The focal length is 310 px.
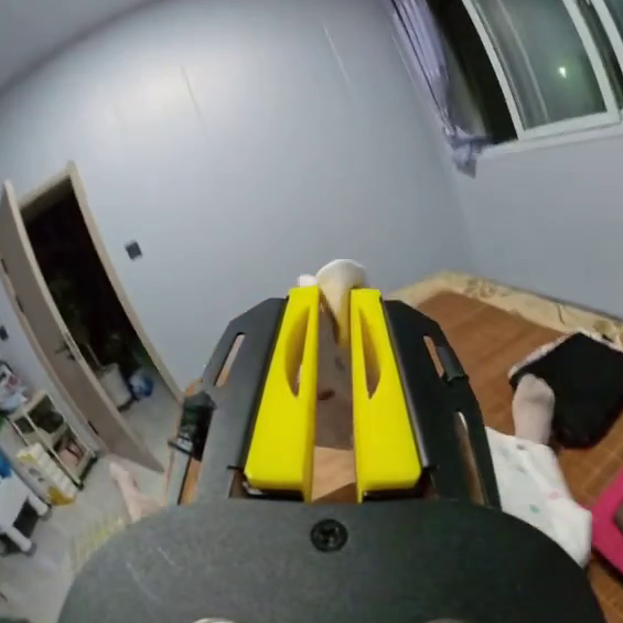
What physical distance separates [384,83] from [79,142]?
7.980 feet

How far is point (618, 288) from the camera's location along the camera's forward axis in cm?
117.3

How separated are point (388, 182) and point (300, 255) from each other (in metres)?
0.88

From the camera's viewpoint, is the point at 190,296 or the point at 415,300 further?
the point at 190,296

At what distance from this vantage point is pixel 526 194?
1613 mm

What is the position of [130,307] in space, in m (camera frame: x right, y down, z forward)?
(-1.373, -0.027, 2.141)

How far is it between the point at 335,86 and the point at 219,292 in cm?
178.7

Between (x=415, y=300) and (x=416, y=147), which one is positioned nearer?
(x=415, y=300)

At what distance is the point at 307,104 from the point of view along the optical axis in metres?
1.99

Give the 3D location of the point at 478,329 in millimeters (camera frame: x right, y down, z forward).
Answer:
(659, 73, 1115)

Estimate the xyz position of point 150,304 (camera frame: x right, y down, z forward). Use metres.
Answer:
(-1.210, -0.044, 2.164)

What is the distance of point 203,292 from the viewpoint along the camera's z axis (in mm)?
2193

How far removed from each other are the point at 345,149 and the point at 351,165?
0.13 m

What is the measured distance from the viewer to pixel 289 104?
1979mm

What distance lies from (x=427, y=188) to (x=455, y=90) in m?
0.80

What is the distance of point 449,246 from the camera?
2.37m

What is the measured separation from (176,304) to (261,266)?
2.284 ft

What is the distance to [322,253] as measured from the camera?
88.12 inches

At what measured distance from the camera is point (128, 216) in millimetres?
2006

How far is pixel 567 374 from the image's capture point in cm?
61.1
